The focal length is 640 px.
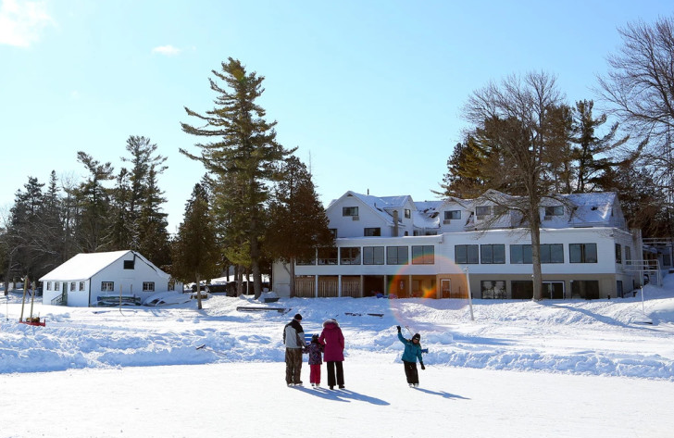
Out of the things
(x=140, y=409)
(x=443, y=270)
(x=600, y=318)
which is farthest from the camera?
(x=443, y=270)

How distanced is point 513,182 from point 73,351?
29980 millimetres

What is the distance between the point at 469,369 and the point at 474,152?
50035mm

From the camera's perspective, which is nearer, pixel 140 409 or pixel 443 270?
pixel 140 409

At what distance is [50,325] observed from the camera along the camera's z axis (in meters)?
29.1

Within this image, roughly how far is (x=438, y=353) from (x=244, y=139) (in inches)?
1463

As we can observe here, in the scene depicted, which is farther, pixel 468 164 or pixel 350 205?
pixel 468 164

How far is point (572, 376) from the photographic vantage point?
52.6 ft

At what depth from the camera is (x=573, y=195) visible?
4911 cm

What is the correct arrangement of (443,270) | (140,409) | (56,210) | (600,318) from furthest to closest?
(56,210), (443,270), (600,318), (140,409)

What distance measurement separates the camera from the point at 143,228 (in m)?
75.1

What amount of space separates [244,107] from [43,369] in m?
39.2

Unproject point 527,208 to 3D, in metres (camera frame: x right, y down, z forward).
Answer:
(12.20, -0.65, 40.59)

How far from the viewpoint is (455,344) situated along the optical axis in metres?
21.6

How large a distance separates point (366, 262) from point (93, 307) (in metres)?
21.3

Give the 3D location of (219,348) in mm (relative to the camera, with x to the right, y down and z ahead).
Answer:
(-3759, 4161, 20494)

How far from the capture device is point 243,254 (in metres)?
51.8

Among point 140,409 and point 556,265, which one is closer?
point 140,409

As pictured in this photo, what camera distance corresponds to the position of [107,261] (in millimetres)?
55427

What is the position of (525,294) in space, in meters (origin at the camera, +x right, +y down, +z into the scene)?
(13.35, 5.38, 44.87)

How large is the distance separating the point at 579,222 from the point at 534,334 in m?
22.2

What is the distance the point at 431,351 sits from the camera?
763 inches

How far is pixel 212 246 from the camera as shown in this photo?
49.7 meters
